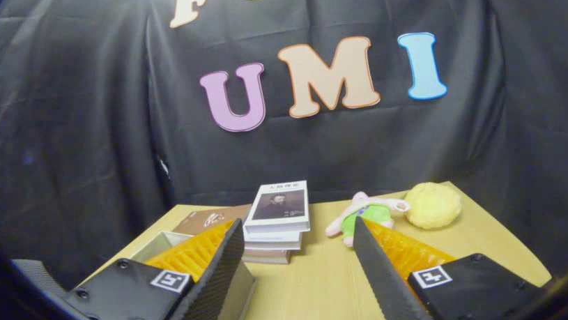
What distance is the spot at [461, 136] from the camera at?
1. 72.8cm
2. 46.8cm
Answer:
1.
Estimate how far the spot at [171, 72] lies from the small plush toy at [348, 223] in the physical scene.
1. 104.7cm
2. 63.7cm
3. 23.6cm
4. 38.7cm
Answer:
1.
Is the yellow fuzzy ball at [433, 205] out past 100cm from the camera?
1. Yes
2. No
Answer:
2.
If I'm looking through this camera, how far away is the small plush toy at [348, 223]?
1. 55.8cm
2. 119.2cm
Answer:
1.
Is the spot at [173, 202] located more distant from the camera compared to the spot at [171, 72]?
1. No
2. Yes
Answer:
2.
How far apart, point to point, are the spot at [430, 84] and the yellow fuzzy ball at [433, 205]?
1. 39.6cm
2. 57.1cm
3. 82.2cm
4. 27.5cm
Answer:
2.
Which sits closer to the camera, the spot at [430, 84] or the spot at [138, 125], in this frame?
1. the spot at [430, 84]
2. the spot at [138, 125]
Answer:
1.
